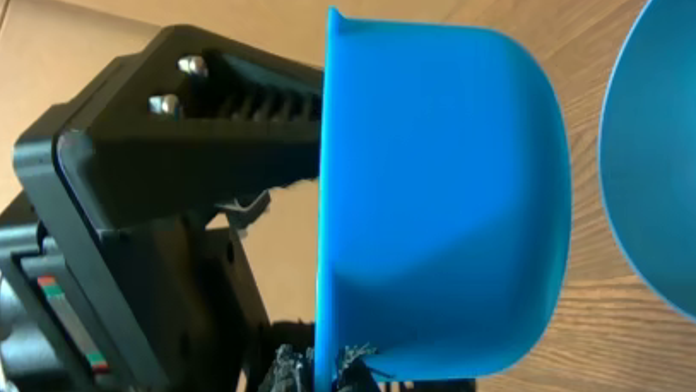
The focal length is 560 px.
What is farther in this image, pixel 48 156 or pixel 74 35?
pixel 74 35

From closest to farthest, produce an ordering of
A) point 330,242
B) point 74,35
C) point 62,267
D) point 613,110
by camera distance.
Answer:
point 330,242 → point 62,267 → point 613,110 → point 74,35

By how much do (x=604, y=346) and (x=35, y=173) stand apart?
0.391 m

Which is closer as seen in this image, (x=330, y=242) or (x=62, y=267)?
(x=330, y=242)

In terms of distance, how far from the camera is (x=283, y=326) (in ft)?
0.715

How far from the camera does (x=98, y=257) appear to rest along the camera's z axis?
0.366ft

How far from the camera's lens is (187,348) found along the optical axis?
15.3 centimetres

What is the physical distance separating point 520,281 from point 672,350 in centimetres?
30.4

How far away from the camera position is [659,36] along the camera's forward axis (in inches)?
10.43

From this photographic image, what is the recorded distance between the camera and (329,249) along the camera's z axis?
3.57 inches

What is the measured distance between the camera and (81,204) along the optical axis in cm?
10.6

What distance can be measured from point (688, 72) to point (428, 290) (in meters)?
0.246

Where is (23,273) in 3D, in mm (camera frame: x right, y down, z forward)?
(-70, 17, 118)

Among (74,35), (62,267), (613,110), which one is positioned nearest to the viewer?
(62,267)

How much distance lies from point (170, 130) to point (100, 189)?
0.017 m

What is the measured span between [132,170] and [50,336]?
51 mm

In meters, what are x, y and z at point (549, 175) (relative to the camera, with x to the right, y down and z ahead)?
(0.036, -0.004, 0.101)

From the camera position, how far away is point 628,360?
0.371 m

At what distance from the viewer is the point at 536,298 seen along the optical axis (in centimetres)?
9.9

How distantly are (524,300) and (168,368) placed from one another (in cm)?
8.6

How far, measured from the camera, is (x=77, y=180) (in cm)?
10.1

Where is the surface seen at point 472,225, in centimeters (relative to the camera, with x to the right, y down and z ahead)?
(2.1, 0.5, 9.5)
